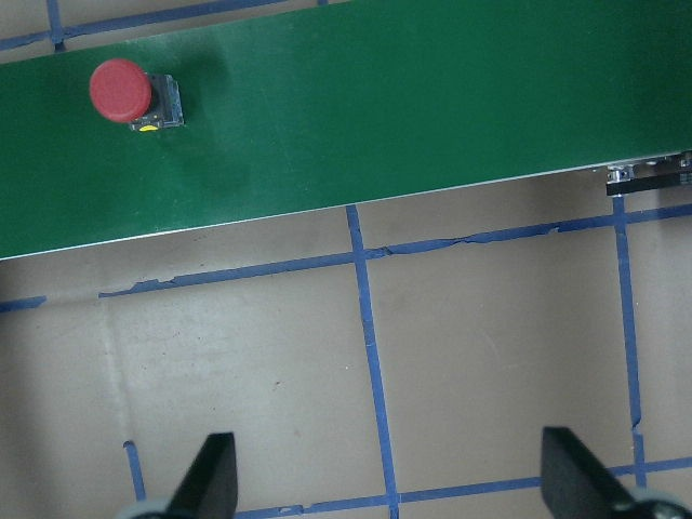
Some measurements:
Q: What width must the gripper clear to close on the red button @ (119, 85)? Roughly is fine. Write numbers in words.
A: forty-one millimetres
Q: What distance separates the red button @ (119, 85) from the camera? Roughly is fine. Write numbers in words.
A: three hundred forty-one millimetres
